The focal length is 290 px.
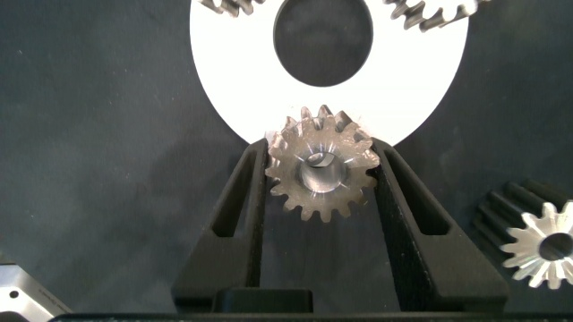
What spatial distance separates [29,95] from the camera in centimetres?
17.6

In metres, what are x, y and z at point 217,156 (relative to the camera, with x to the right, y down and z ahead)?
(-0.044, -0.003, 0.175)

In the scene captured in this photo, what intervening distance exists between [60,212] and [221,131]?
5.28 inches

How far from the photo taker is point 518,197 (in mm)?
154

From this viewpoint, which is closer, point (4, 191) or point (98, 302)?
point (4, 191)

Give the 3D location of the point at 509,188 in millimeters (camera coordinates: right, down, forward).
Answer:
(122, 15, 161)

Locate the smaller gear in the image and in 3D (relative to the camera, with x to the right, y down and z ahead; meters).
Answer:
(323, 167), at (0.012, 0.002, 0.106)

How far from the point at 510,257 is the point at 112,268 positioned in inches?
10.00

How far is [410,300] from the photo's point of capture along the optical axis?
0.253 feet

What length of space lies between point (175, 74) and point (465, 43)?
6.04 inches

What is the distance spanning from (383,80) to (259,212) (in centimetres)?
10.1

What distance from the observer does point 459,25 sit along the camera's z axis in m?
0.137

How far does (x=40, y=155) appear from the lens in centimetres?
18.8

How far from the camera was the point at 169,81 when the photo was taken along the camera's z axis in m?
0.164

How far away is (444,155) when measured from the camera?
16.1cm

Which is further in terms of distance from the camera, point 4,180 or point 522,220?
point 4,180

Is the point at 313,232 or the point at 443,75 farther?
the point at 313,232

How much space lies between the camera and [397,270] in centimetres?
8.8

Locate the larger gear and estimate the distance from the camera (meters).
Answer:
(542, 243), 0.141 meters
